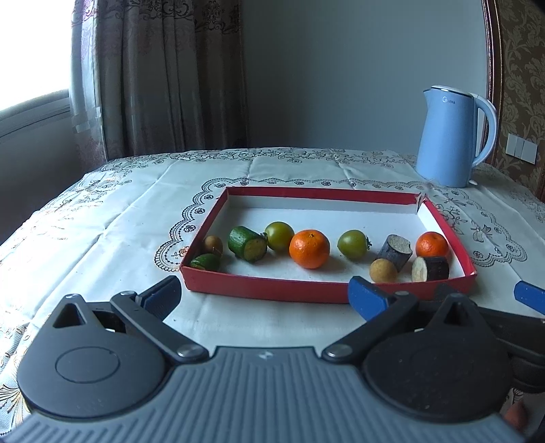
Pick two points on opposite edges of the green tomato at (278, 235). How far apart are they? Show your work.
Real span ≈ 3.4 cm
Edges: (273, 250), (283, 222)
Apparent span = √((283 - 273)² + (250 - 222)²) = 30 px
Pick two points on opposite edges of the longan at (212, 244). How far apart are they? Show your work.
Real span ≈ 2.3 cm
Edges: (203, 240), (222, 248)
Apparent span = √((222 - 203)² + (248 - 240)²) = 21 px
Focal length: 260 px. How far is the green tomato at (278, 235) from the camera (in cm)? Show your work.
Distance = focal length · real span / apparent span = 260 · 3.4 / 30 = 29.5 cm
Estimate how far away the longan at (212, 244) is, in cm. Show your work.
Distance = focal length · real span / apparent span = 260 · 2.3 / 21 = 28.5 cm
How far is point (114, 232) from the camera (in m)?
0.344
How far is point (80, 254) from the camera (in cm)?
29.6
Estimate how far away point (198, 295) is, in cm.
24.4
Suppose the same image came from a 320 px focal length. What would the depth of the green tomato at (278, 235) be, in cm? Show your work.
Distance = focal length · real span / apparent span = 320 · 3.4 / 30 = 36.3 cm
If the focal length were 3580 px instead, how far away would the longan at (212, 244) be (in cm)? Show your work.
Distance = focal length · real span / apparent span = 3580 · 2.3 / 21 = 392.1 cm
